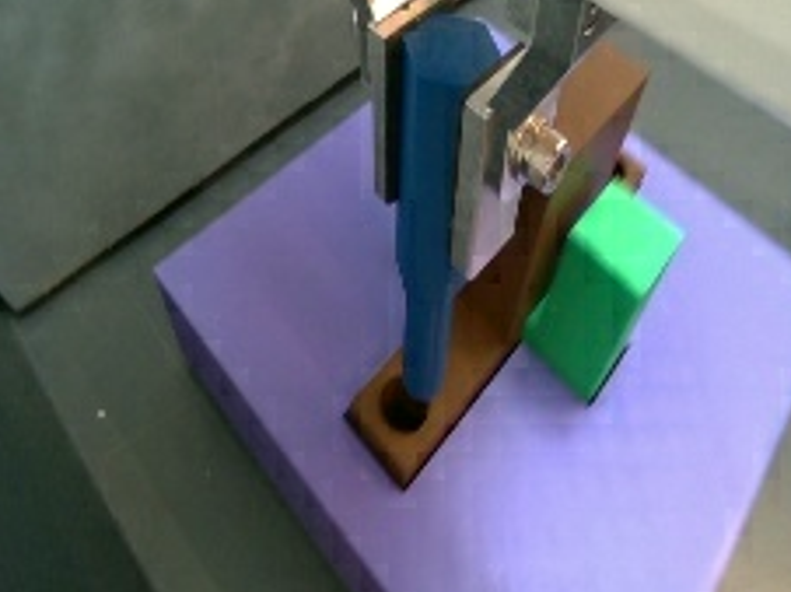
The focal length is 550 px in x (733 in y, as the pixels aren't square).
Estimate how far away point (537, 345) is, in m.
0.23
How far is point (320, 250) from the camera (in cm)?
25.2
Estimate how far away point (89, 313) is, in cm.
29.2
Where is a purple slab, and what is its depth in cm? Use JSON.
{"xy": [547, 579], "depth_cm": 19.2}
